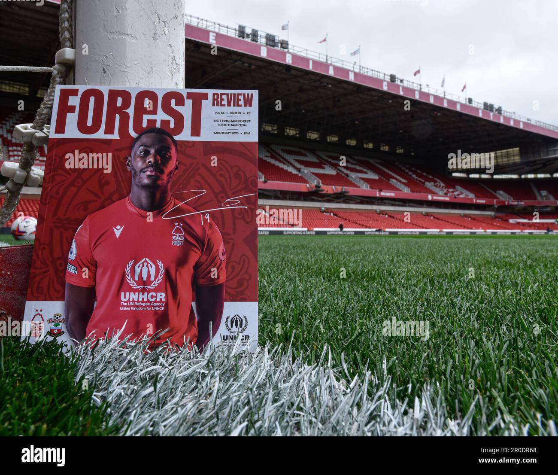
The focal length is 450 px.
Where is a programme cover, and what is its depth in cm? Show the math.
Position in the image: (149, 217)
Edges: (126, 333), (171, 90)
Apparent size = √((171 - 126)² + (333 - 90)²) = 247 px
Real size ≈ 21.0 cm
Distance = focal length × real size / apparent size = 450 × 21.0 / 247 = 38.3 cm
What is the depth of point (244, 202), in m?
0.39
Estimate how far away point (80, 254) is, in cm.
37.8
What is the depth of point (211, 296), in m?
0.38
